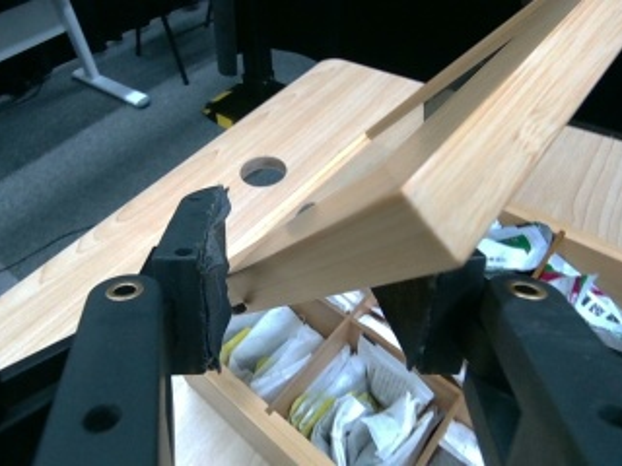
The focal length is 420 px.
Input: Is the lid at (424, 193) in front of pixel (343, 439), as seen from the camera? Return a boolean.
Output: true
